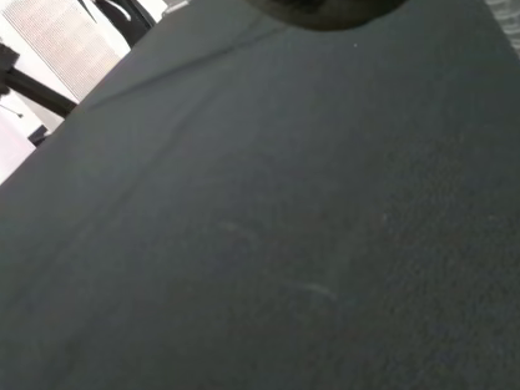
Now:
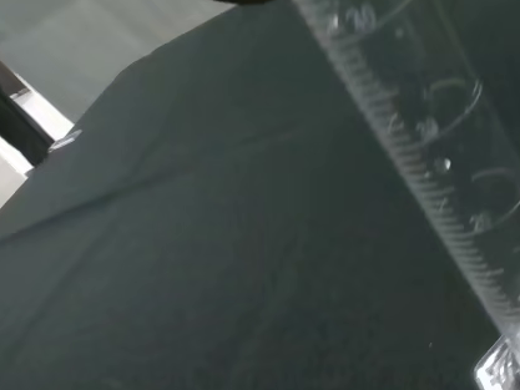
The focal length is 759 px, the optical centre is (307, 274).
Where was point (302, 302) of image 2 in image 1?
[444, 144]
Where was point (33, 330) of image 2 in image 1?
[144, 178]
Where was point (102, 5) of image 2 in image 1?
out of view
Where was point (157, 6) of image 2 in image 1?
out of view
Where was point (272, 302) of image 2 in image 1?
[408, 145]
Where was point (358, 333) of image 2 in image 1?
[514, 174]
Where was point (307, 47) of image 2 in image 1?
out of view
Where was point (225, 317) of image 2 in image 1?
[353, 161]
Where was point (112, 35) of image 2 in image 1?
out of view
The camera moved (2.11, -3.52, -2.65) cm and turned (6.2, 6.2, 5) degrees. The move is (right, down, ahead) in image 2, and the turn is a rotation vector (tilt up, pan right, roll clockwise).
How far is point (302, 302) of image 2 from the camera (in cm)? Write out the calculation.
Match in image 1: (444, 144)
Lens distortion: small
Without the rotation = (444, 144) rotated by (-6.2, -6.2, -5) degrees = (351, 221)
Shift in y = 221 - 302 = -81 px
Pixels from centre = 221 - 274 = -53 px
Depth = (focal length * move down - pixels from centre * move ahead) / shift = (759 * (-3.52) - (-53) * (-2.65)) / (-81) = (-2671.68 - 140.45) / (-81) = -2812.13 / (-81) = 34.7 cm
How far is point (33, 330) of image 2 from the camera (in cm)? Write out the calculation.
Match in image 1: (144, 178)
Lens distortion: small
Without the rotation = (144, 178) rotated by (-6.2, -6.2, -5) degrees = (53, 277)
Shift in y = 277 - 330 = -53 px
Pixels from centre = 277 - 274 = 3 px
Depth = (focal length * move down - pixels from centre * move ahead) / shift = (759 * (-3.52) - 3 * (-2.65)) / (-53) = (-2671.68 - (-7.95)) / (-53) = -2663.73 / (-53) = 50.3 cm
